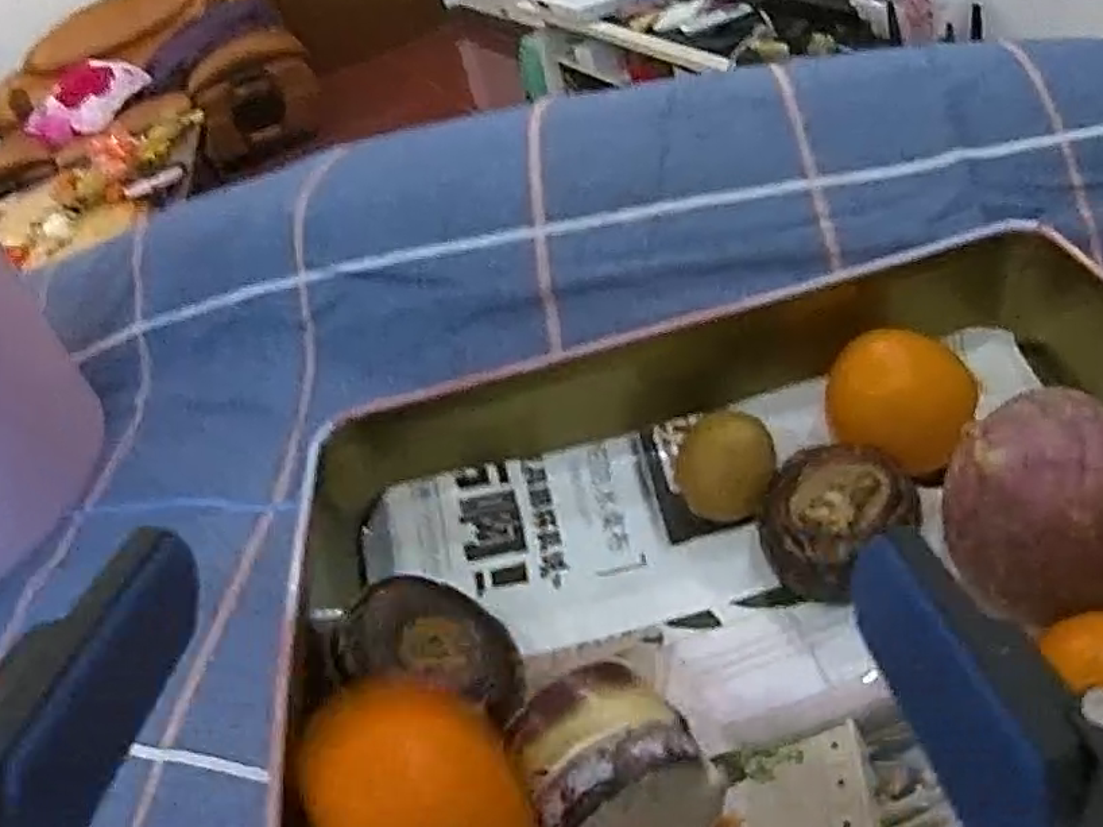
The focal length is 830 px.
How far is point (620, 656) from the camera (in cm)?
17.3
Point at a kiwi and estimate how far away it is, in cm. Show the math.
Position in the image: (728, 455)
Endpoints: (699, 517), (748, 414)
Span in pixels = sqrt((748 - 699)^2 + (517 - 414)^2) = 114 px
True span ≈ 2.7 cm
Distance = focal length * true span / span in pixels = 830 * 2.7 / 114 = 19.7 cm
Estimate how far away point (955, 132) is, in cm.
23.7
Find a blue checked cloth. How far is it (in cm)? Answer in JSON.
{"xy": [436, 254], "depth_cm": 27.6}
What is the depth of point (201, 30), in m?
3.092
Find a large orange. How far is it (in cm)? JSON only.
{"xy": [1095, 650], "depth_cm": 10.8}
